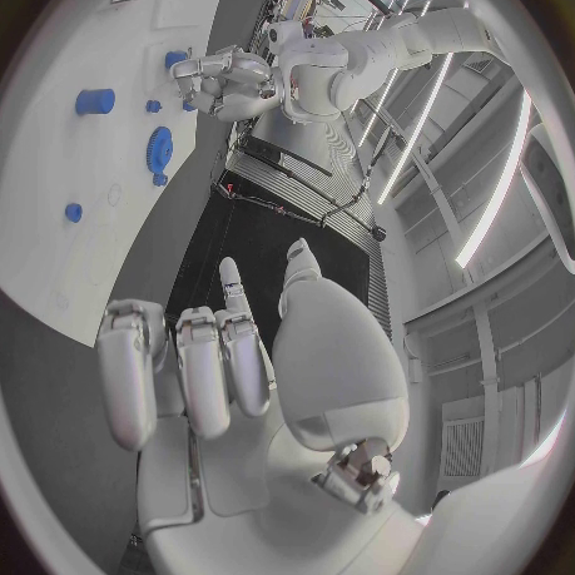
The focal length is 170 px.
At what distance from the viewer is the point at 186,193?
0.388 m

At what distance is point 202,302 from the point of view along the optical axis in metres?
0.841

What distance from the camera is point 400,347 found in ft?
5.536

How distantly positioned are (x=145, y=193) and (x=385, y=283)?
6.938 feet

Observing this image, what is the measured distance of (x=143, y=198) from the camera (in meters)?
0.197

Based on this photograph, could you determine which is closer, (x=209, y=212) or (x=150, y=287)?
(x=150, y=287)

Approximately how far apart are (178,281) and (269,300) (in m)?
0.521

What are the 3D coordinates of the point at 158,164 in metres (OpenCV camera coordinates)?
(-0.201, -0.156, 0.191)

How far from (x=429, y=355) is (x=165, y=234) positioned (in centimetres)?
296.3

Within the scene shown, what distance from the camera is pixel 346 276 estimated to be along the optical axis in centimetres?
125.8

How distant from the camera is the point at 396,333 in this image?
1.721 metres

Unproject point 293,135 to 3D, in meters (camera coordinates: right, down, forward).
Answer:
(0.032, -0.556, 0.656)

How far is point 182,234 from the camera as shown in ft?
1.524

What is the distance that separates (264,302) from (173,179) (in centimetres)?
71.6

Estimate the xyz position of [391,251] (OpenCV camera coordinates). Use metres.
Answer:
(1.503, -0.421, 2.155)

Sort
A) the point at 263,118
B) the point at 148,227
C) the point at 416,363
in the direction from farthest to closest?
the point at 416,363 > the point at 263,118 > the point at 148,227

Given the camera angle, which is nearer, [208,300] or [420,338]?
[208,300]

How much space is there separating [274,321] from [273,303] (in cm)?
8.1

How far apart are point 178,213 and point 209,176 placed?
0.821 ft

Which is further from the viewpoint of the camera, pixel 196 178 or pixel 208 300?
pixel 208 300

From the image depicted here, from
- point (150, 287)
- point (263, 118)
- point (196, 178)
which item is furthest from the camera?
point (263, 118)

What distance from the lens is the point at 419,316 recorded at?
174.3 centimetres

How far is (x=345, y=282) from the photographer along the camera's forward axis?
1237mm
